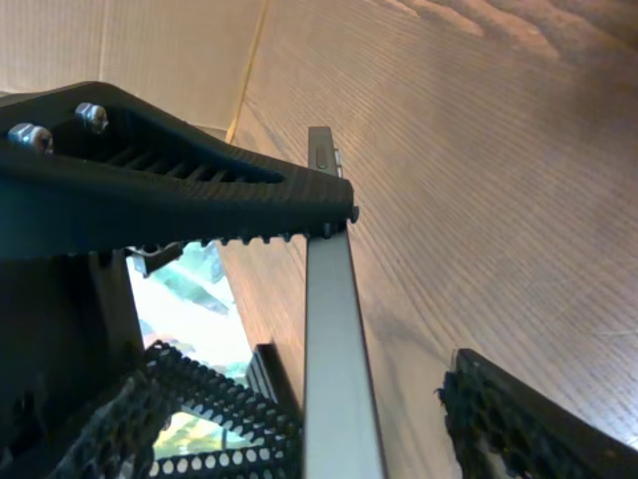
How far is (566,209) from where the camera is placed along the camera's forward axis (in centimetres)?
22.8

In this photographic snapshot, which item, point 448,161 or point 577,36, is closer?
point 577,36

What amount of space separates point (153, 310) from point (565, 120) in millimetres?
877

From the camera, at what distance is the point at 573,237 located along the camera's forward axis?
0.23m

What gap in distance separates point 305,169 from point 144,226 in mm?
36

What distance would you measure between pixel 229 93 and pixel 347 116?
0.36m

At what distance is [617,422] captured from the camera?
202mm

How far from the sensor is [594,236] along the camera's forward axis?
8.51 inches

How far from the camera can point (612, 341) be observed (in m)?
0.21

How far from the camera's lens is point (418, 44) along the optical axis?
1.101 feet

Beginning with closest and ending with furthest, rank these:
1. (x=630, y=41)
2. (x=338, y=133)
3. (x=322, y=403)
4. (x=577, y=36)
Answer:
(x=322, y=403)
(x=630, y=41)
(x=577, y=36)
(x=338, y=133)

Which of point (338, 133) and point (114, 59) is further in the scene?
point (114, 59)

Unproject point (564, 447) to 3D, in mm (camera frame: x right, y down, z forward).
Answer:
(35, 30, 65)

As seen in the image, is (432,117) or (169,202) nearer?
(169,202)

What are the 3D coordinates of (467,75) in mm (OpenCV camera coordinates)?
(97, -108, 291)

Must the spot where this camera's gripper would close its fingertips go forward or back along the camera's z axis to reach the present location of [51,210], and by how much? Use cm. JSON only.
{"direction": "back", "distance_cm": 2.9}

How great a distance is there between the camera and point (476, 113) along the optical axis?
0.28 meters

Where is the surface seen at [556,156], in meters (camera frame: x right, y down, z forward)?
(0.124, -0.044, 0.235)

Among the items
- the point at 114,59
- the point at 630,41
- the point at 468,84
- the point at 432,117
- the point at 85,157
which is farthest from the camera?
the point at 114,59

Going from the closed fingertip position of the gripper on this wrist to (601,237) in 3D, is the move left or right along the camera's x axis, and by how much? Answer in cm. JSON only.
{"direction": "right", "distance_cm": 14.0}

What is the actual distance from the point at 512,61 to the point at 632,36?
63 mm

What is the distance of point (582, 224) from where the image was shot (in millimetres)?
221

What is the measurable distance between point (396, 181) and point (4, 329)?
29.6cm

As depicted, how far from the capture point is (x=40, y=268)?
0.332 feet

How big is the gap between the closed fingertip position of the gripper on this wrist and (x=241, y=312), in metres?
0.56

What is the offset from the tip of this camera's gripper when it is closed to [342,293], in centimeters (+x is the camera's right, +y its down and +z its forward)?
(1.2, -2.5, -1.9)
